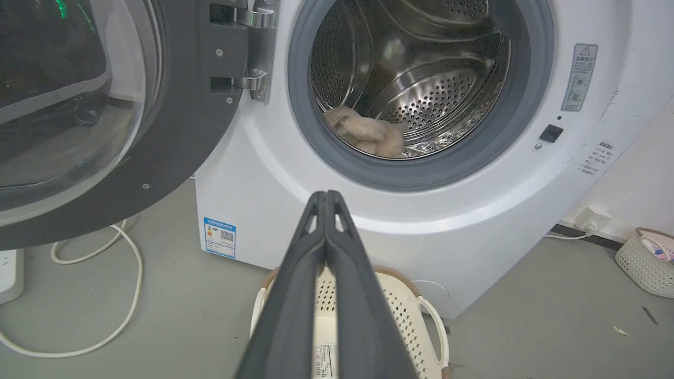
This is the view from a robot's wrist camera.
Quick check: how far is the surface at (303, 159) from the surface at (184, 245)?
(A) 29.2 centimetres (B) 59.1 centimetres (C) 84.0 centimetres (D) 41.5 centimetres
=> (D)
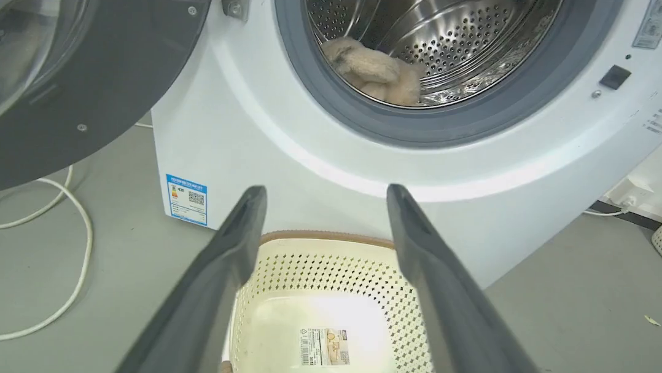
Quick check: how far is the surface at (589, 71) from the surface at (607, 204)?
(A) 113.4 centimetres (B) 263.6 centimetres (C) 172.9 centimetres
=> (A)
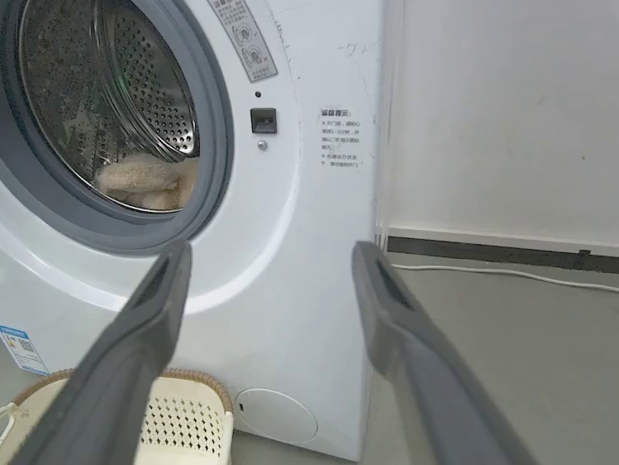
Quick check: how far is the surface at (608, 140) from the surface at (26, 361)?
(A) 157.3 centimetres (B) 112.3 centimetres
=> (B)
